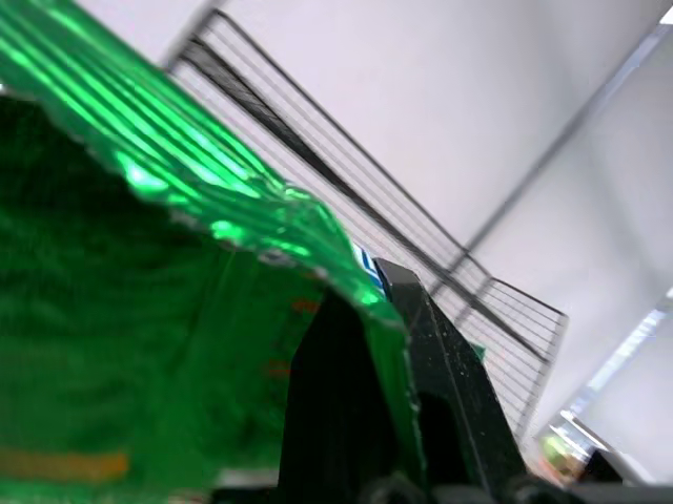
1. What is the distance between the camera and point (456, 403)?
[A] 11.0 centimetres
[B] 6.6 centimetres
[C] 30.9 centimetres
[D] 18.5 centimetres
B
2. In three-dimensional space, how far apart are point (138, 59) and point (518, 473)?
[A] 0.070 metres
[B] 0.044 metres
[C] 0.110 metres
C
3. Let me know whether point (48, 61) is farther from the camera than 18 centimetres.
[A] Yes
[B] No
B
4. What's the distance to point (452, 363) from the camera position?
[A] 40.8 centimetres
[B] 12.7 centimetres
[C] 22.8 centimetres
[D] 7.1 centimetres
D
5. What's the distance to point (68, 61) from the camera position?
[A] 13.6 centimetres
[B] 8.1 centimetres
B
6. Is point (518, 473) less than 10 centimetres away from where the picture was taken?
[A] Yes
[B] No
A
